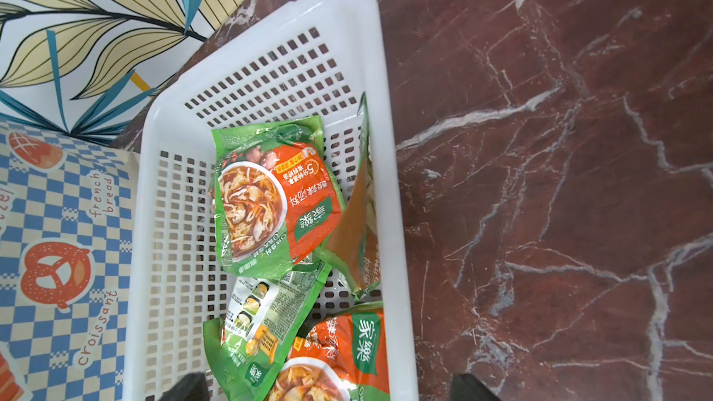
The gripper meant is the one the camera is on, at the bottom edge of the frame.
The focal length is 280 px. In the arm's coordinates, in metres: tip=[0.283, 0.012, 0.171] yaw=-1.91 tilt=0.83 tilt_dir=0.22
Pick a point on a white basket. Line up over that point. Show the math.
White basket: at (298, 68)
Where the gripper would land: (382, 356)
Gap right in the picture ≈ -0.077 m
Gap up in the picture ≈ 0.209 m
Picture right, in the arm's axes = (cos(yaw), sin(yaw)) = (cos(-1.91), sin(-1.91)) = (-0.333, -0.943)
Picture up, in the arm's axes = (-sin(yaw), cos(yaw)) = (0.943, -0.333)
Move = gap right · picture right + gap up · picture up = -0.077 · (-0.333, -0.943) + 0.209 · (0.943, -0.333) = (0.223, 0.003) m
Target = tip + move = (0.283, 0.012) + (0.223, 0.003) = (0.506, 0.015) m
Distance to move = √(0.223² + 0.003²) = 0.223 m
Lined up before moving (within 0.02 m)? 0.223 ≥ 0.02, so no
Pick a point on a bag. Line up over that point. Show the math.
Bag: at (279, 204)
Where the gripper would land: (382, 356)
Gap right in the picture ≈ -0.113 m
Gap up in the picture ≈ 0.105 m
Picture right, in the arm's axes = (cos(yaw), sin(yaw)) = (cos(-1.91), sin(-1.91)) = (-0.333, -0.943)
Picture up, in the arm's axes = (-sin(yaw), cos(yaw)) = (0.943, -0.333)
Move = gap right · picture right + gap up · picture up = -0.113 · (-0.333, -0.943) + 0.105 · (0.943, -0.333) = (0.137, 0.072) m
Target = tip + move = (0.283, 0.012) + (0.137, 0.072) = (0.420, 0.084) m
Distance to move = √(0.137² + 0.072²) = 0.155 m
Lined up before moving (within 0.02 m)? 0.155 ≥ 0.02, so no
